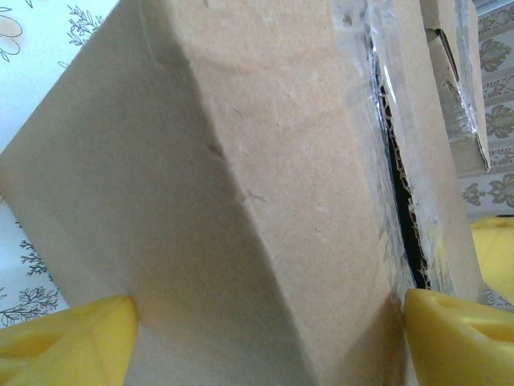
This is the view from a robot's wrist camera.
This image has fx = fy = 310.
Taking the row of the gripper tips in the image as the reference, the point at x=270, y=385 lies below it.
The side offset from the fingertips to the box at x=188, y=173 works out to 0.5 in left.
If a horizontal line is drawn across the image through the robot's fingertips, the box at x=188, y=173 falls above it.
